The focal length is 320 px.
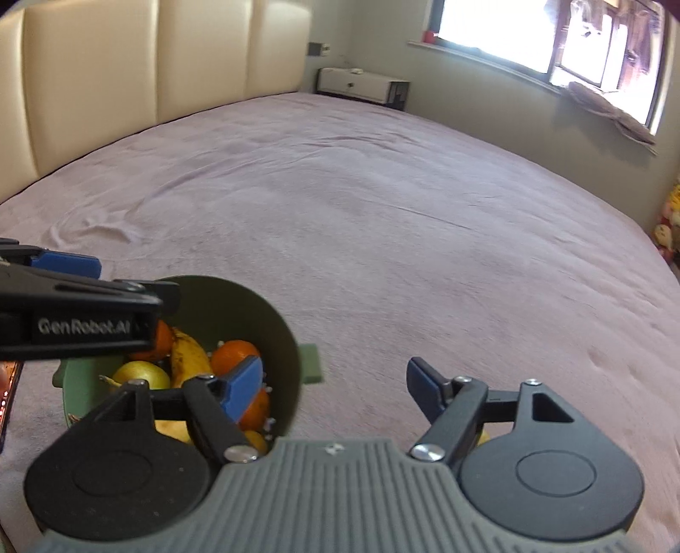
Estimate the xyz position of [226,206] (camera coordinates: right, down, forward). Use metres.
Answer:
(-0.185, -0.136, 0.503)

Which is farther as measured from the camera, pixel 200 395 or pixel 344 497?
pixel 200 395

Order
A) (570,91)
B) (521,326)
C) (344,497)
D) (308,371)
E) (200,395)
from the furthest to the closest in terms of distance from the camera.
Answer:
(570,91)
(521,326)
(308,371)
(200,395)
(344,497)

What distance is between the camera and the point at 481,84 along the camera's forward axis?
156.5 cm

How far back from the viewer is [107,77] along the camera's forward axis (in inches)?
22.96

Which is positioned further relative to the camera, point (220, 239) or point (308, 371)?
point (220, 239)

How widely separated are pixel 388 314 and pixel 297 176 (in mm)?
388

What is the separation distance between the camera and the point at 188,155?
0.673 m

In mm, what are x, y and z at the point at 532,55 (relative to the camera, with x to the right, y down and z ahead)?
(1306, -1542, 1384)

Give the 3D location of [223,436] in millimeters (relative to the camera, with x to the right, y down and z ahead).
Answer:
(-25, 33, 63)

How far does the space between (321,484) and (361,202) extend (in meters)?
0.556

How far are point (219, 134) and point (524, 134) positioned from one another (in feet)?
5.951

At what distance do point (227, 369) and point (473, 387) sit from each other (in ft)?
0.685

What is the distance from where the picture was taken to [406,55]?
5.464 feet

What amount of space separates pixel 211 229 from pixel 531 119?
203.8cm

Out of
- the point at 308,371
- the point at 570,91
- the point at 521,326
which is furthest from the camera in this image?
the point at 570,91

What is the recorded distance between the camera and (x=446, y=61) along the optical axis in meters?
1.582

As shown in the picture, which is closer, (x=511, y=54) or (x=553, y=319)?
(x=553, y=319)

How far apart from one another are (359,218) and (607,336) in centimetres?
47.7

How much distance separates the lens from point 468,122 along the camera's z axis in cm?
174.1

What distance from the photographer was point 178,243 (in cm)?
41.5

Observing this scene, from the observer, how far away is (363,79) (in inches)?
61.65

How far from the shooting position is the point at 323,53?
63.04 inches
